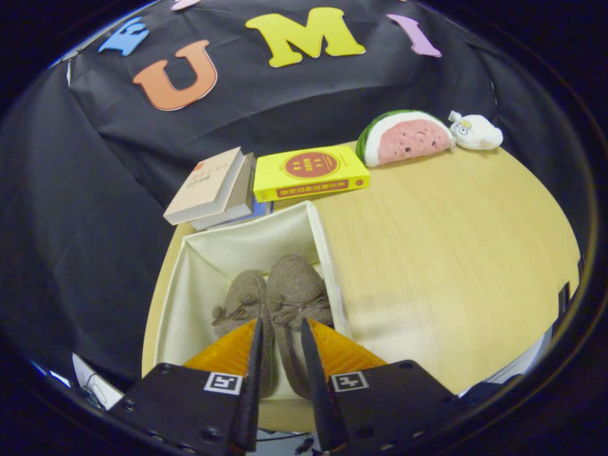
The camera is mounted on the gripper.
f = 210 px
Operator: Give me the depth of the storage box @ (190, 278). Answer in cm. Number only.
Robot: 23.5
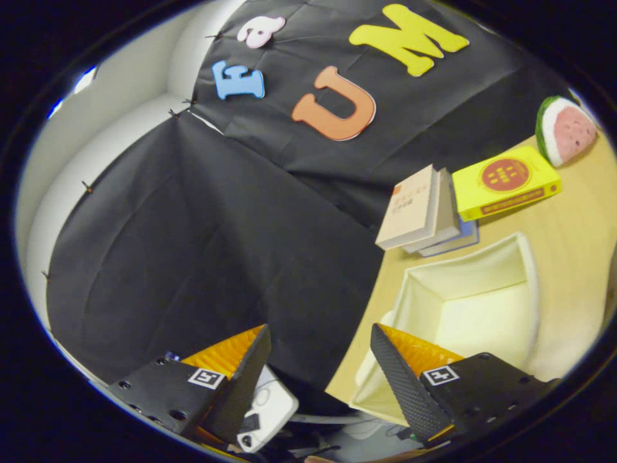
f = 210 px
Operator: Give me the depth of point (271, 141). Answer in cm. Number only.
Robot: 94.8
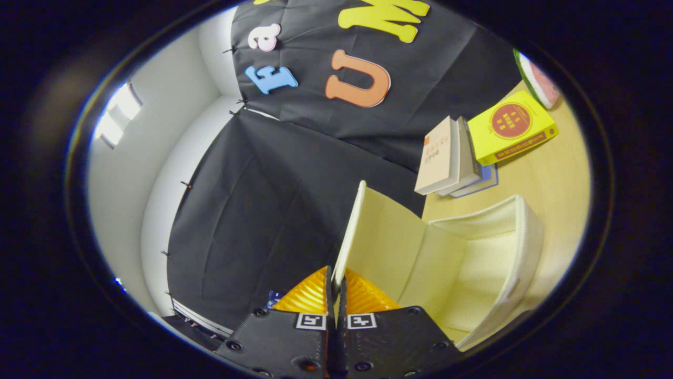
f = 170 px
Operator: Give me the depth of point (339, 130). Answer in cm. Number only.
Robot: 98.7
